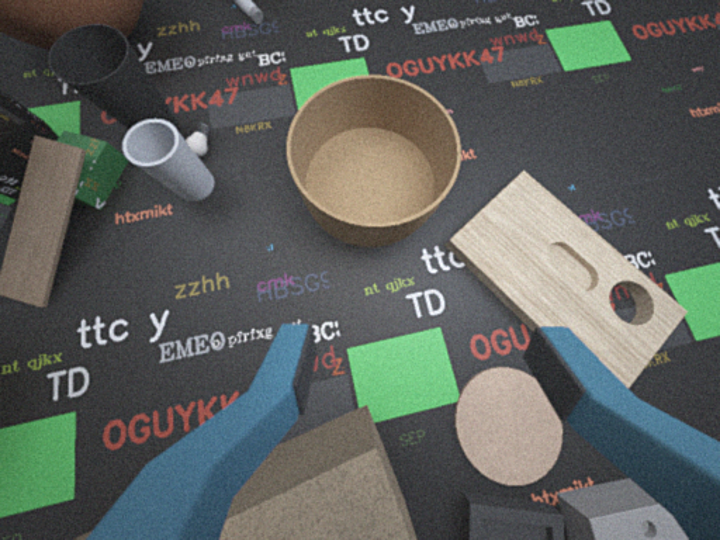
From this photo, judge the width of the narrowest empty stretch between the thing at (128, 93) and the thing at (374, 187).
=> 14.0cm
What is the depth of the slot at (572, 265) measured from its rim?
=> 0.8cm
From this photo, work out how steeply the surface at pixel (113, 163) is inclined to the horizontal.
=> 90°
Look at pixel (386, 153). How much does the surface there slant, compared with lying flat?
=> 0°
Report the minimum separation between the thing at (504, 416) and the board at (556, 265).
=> 3.3cm
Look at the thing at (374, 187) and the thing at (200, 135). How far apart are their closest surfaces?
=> 10.6cm
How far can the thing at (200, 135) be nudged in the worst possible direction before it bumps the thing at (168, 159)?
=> 0.9cm
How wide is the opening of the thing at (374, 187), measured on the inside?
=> 14.3cm
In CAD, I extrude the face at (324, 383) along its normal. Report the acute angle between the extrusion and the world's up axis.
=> 0°
